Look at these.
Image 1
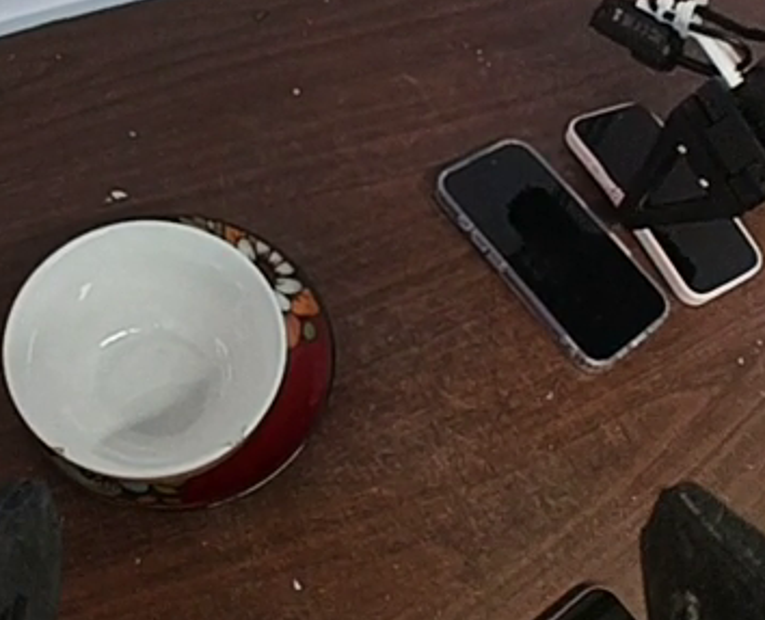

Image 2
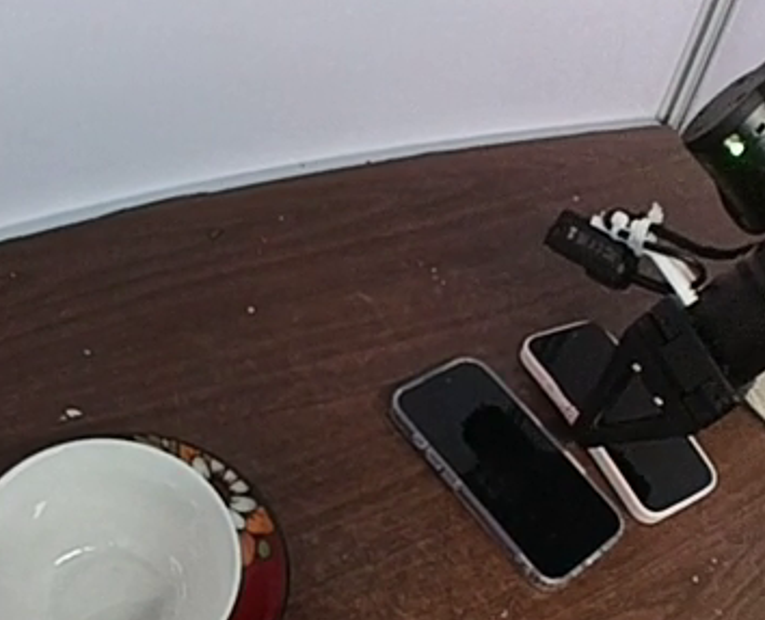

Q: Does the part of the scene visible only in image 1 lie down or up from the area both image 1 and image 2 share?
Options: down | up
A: down
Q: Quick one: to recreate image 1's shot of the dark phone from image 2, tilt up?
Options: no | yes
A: no
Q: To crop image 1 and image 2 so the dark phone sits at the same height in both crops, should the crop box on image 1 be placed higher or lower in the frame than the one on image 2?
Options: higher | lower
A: higher
